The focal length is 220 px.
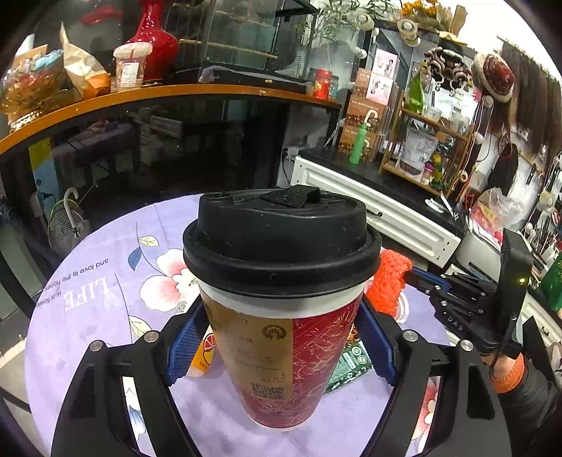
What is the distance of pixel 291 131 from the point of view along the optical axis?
1346mm

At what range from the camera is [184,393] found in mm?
185

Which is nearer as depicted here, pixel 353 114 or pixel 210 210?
pixel 210 210

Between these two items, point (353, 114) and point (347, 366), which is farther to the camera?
point (353, 114)

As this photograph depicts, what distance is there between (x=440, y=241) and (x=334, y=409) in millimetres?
739

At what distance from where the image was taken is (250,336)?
73 mm

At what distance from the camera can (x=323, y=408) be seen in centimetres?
19.7

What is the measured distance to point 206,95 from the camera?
1.530 ft

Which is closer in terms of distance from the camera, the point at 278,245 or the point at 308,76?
the point at 278,245

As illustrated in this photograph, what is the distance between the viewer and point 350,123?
938mm

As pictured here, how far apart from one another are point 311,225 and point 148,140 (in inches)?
96.49

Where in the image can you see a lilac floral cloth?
(91, 292)

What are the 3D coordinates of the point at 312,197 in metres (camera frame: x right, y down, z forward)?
(0.012, -0.015, 0.084)

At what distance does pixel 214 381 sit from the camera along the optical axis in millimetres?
206

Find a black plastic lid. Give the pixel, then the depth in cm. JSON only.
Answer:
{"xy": [282, 243], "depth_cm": 6.1}

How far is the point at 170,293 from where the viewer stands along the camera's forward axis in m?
0.294

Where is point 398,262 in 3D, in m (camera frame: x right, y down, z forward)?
(0.143, 0.032, 0.236)

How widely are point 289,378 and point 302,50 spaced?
141.2 cm

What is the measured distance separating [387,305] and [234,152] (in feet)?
5.138
